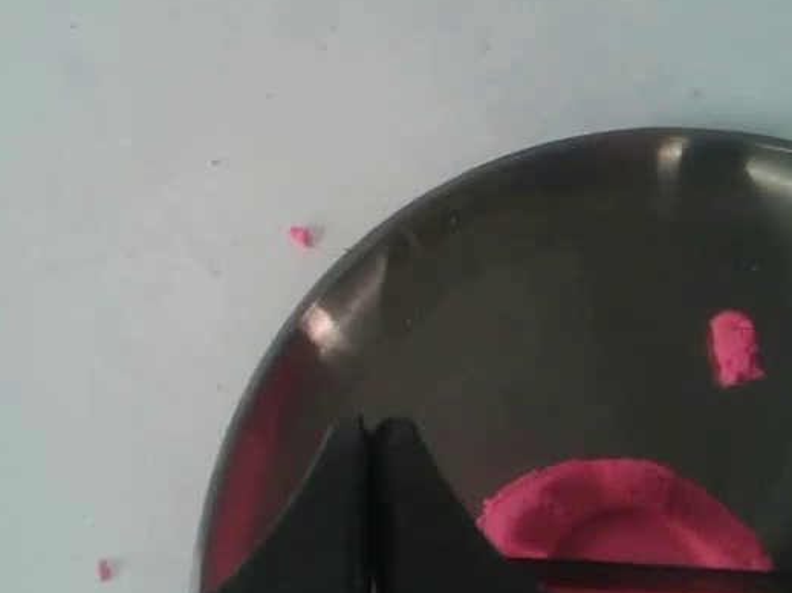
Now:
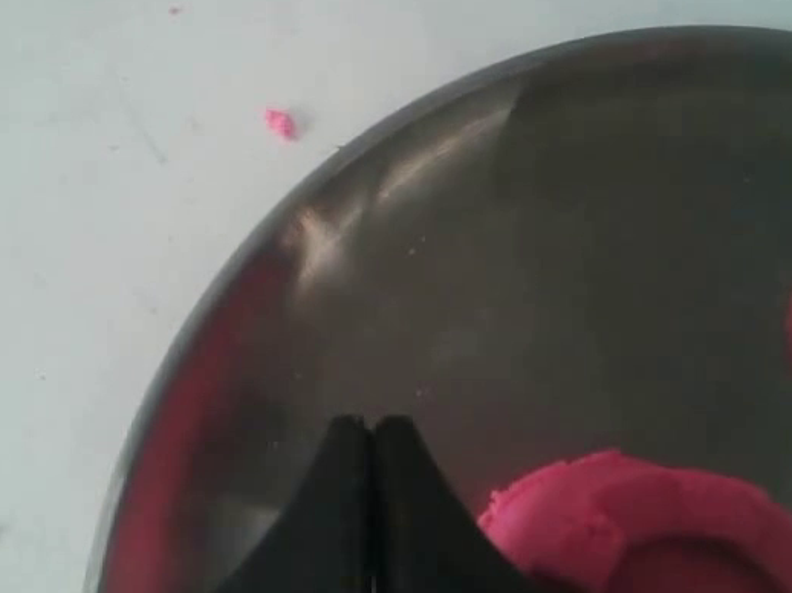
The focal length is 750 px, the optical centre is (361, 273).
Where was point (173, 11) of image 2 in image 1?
[215, 162]
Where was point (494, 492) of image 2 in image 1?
[486, 500]
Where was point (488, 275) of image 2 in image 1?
[468, 335]
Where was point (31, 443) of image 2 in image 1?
[138, 496]
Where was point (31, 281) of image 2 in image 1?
[128, 375]
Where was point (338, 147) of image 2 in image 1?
[346, 249]
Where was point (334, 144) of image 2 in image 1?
[342, 248]
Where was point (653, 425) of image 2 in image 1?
[606, 438]
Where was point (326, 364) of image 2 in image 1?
[351, 414]
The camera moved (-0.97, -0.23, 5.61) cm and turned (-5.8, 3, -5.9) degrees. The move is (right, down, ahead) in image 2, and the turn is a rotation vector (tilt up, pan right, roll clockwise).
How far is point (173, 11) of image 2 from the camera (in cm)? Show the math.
In image 1: (215, 162)
Lens distortion: small
Without the rotation = (215, 162) rotated by (5.8, -3, 5.9) degrees = (187, 64)
Shift in y = 64 - 11 = 53 px
Pixels from centre = 64 - 273 = -209 px
Depth = (focal length * move down - pixels from centre * move ahead) / shift = (750 * (-0.23) - (-209) * 5.61) / 53 = (-172.5 - (-1172.49)) / 53 = 999.99 / 53 = 18.9 cm
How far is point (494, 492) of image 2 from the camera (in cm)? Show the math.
In image 1: (486, 500)
Lens distortion: small
Without the rotation = (486, 500) rotated by (5.8, -3, 5.9) degrees = (424, 427)
Shift in x = 424 - 494 = -70 px
Pixels from centre = 424 - 361 = 63 px
Depth = (focal length * move right - pixels from centre * move ahead) / shift = (750 * (-0.97) - 63 * 5.61) / (-70) = (-727.5 - 353.43) / (-70) = -1080.93 / (-70) = 15.4 cm
